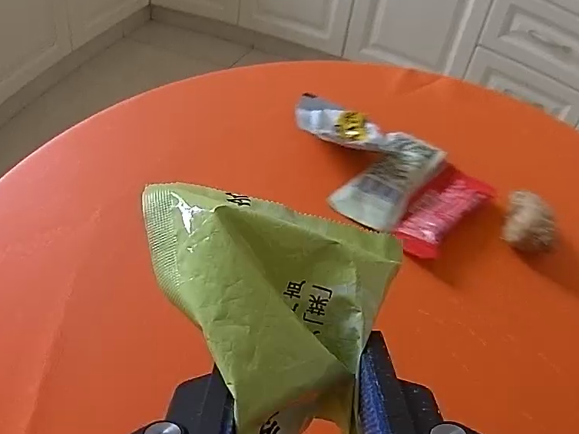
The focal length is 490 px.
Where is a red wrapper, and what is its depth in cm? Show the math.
Location: (454, 193)
Edges: (421, 192), (455, 225)
Apparent size = sqrt((455 - 421)^2 + (225 - 192)^2) = 47 px
Physical size: about 2.6 cm
Distance = focal length * physical size / apparent size = 490 * 2.6 / 47 = 27.1 cm
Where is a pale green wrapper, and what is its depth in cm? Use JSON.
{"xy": [258, 273], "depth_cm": 10.1}
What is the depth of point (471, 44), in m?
1.307
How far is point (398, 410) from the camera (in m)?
0.086
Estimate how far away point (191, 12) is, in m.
1.618
